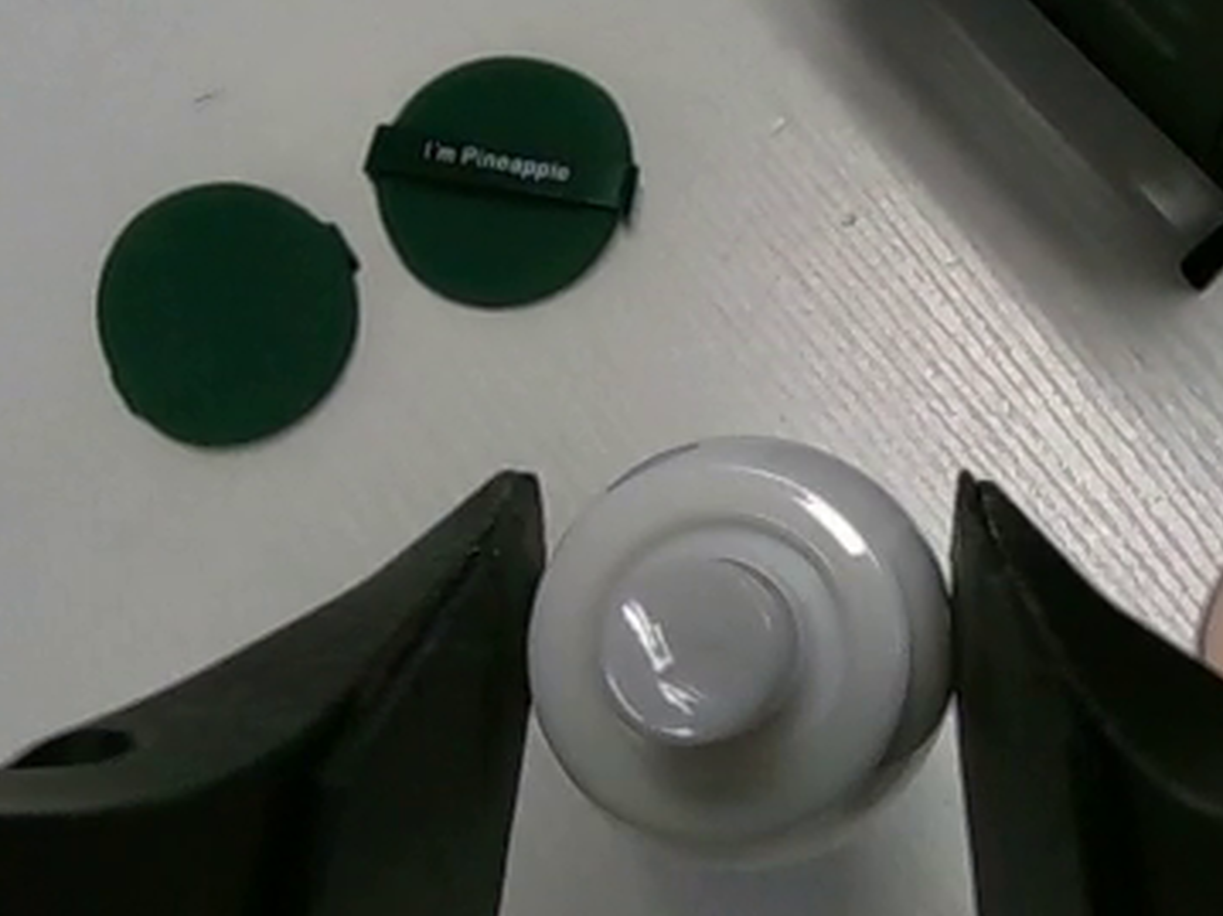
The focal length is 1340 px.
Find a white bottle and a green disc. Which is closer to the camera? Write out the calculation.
White bottle: at (744, 618), depth: about 11.6 cm
Green disc: at (229, 308), depth: about 26.6 cm
Compare the depths: 11.6 < 26.6
Closer: white bottle
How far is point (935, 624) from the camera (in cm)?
13.1
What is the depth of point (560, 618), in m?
0.125
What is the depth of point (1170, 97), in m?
0.243
